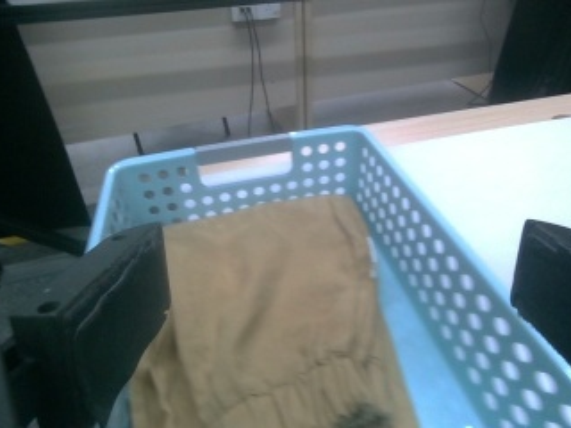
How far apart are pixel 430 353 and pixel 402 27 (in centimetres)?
156.7

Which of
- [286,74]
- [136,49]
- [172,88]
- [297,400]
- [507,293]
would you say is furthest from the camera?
[286,74]

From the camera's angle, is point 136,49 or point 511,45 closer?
point 136,49

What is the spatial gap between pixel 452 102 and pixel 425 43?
54.3 centimetres

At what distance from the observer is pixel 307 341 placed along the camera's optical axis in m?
0.244

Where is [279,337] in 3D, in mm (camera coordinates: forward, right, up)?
(248, -4, -79)

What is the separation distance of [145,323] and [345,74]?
1634mm

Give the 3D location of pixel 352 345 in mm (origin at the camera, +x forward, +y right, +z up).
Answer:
(236, 41, -81)

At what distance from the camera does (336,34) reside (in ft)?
4.845

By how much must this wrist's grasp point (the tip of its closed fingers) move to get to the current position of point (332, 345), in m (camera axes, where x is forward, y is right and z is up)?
(0.124, 0.015, -0.073)

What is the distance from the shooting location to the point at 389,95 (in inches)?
82.12

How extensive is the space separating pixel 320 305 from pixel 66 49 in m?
1.310

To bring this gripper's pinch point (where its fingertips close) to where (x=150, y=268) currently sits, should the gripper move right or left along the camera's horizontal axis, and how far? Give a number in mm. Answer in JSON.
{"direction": "left", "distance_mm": 44}

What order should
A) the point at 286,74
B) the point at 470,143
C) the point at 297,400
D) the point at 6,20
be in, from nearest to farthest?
the point at 297,400, the point at 470,143, the point at 6,20, the point at 286,74

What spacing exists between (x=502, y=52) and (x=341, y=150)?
4.771ft

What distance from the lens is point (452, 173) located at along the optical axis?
41.6 centimetres

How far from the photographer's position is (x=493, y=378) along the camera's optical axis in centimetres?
20.5

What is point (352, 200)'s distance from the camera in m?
0.354

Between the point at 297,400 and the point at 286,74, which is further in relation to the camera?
the point at 286,74

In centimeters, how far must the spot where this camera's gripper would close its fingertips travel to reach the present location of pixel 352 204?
23.7

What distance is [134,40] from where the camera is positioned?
125.1cm

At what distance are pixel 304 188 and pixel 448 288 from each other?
16.2cm

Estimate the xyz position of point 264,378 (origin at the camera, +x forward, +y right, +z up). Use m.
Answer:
(0.227, -0.012, -0.097)

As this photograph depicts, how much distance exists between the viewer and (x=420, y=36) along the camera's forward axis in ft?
5.129

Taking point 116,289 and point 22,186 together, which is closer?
point 116,289

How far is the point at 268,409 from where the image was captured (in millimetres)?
214

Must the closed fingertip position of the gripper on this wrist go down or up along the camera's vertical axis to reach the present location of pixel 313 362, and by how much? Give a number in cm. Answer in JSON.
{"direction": "down", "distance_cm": 8.2}
